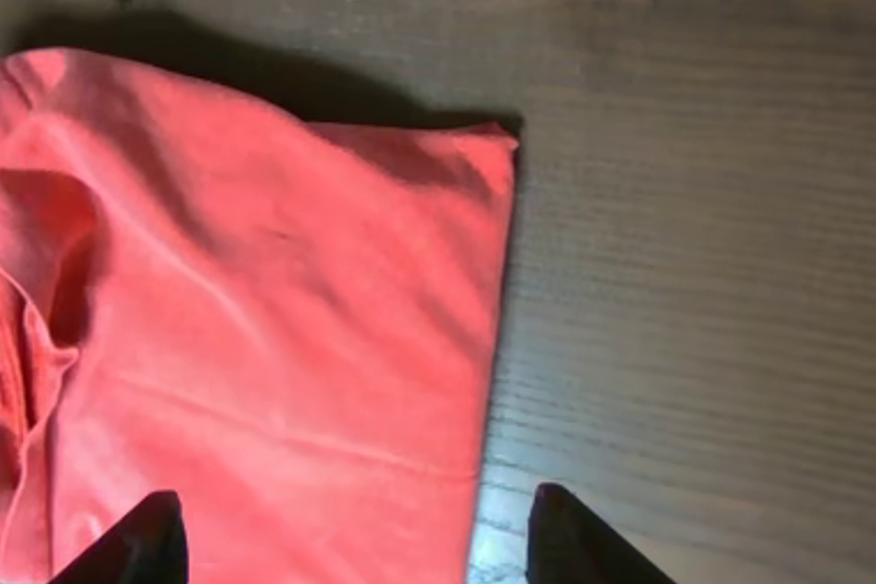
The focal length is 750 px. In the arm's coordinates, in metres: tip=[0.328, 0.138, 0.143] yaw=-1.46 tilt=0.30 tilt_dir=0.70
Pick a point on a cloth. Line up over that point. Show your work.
Cloth: at (65, 289)
Going straight down, the gripper lands at: (431, 308)
Offset right in the picture ≈ -0.113 m
Offset up in the picture ≈ 0.004 m
Picture right, in the arm's axes = (cos(yaw), sin(yaw)) = (cos(-1.46), sin(-1.46)) = (0.111, -0.994)
Picture up, in the arm's axes = (-sin(yaw), cos(yaw)) = (0.994, 0.111)
Move = offset right * picture right + offset up * picture up = -0.113 * (0.111, -0.994) + 0.004 * (0.994, 0.111) = (-0.009, 0.113) m
Target = tip + move = (0.328, 0.138) + (-0.009, 0.113) = (0.319, 0.251) m
Length of the move = sqrt((-0.009)^2 + 0.113^2) = 0.113 m
Lined up to begin with (within 0.02 m)? 0.113 >= 0.02, so no
